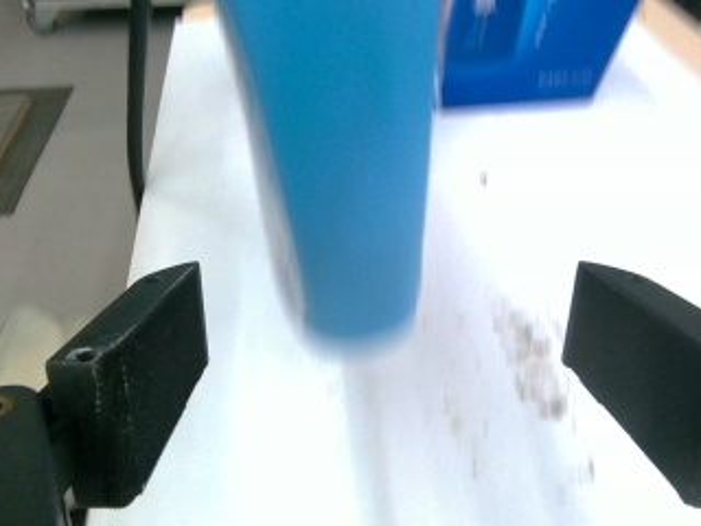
Prompt: Range to the spot at pixel x=108, y=242 (centimetres)? Return JSON.
Response: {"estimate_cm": 118.3}

Prompt: the depth at the spot at pixel x=691, y=246 (centimetres)? Return JSON.
Response: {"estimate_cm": 32.7}

Prompt: Tell me the distance from the viewpoint to the spot at pixel x=202, y=430. [centimetres] Return JSON.
Response: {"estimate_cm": 24.4}

